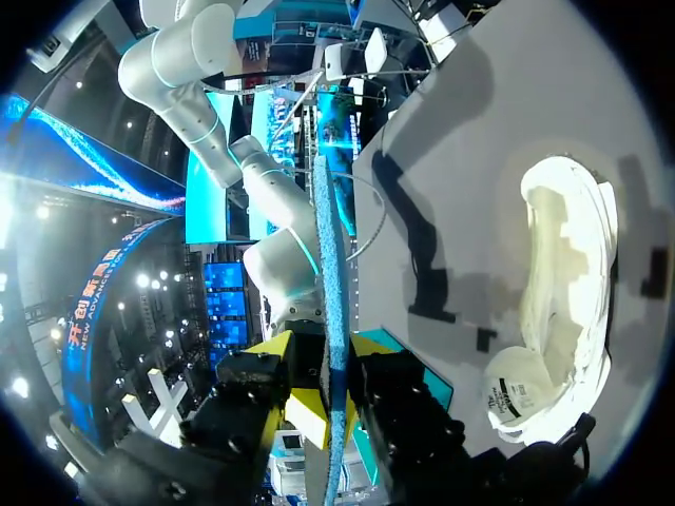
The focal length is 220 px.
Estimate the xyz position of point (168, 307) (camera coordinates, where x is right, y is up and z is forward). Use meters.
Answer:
(-4.286, -1.455, 4.653)

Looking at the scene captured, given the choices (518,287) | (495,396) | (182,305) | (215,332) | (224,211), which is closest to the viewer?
(495,396)

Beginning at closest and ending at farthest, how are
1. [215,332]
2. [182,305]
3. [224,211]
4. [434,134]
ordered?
[434,134], [224,211], [182,305], [215,332]

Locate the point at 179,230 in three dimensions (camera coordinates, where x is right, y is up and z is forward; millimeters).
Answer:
(-4307, 632, 5344)

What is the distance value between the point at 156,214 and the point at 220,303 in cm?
314.5

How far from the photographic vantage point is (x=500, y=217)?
0.233 meters

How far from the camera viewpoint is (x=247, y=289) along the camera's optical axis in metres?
6.081

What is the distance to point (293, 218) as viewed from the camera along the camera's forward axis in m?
0.370

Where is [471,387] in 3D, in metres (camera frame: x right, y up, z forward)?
(0.237, -0.226, 0.266)

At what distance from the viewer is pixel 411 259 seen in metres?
0.493

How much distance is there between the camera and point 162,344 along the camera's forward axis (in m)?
4.137

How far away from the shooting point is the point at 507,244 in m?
0.224

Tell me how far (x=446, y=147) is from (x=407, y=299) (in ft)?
1.173

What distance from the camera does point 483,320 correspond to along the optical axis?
267 mm

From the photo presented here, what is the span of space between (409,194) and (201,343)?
7400mm

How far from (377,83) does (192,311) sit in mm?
7050

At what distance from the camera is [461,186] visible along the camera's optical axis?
30.6 cm

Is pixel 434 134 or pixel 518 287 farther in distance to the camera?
pixel 434 134

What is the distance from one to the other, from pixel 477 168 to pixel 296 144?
2.342m

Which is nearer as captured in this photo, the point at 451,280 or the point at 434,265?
the point at 451,280

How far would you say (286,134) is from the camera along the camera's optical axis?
222.8cm

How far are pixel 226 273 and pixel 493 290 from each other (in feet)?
21.588

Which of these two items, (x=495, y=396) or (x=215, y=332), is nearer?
(x=495, y=396)
